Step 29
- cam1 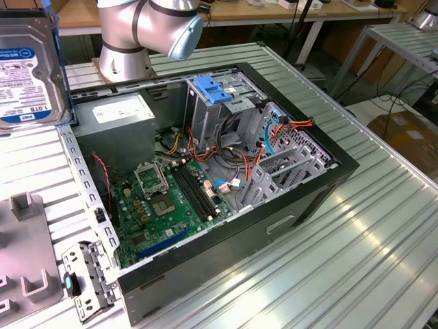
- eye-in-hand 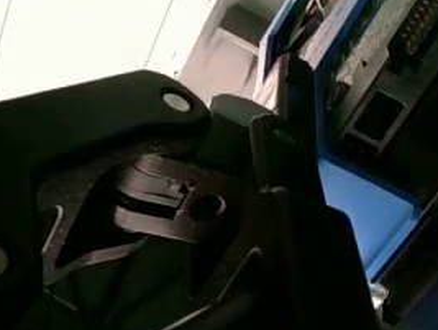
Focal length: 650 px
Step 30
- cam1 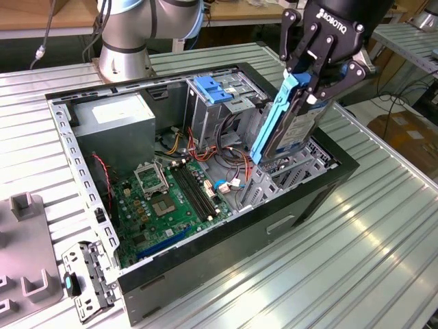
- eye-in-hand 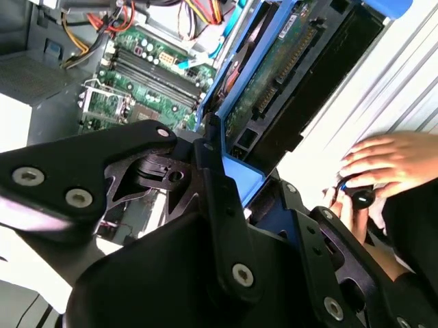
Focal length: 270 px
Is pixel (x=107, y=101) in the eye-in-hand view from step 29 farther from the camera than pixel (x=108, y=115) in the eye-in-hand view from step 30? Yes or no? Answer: no
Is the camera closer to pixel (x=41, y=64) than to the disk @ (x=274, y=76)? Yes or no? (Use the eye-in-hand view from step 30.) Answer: no
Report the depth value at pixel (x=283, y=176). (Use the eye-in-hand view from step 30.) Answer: 50.3 cm
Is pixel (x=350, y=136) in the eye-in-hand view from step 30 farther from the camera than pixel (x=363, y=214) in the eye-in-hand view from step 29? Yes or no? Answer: yes
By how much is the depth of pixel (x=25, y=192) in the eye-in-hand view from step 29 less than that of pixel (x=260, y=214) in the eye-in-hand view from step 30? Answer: 4.9 cm
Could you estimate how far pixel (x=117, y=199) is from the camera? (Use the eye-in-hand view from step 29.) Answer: 10.8 cm
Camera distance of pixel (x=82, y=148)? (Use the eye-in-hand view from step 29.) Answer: 9.3 cm
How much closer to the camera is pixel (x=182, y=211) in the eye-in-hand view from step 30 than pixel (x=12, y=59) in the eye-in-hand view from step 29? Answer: 40.8 cm
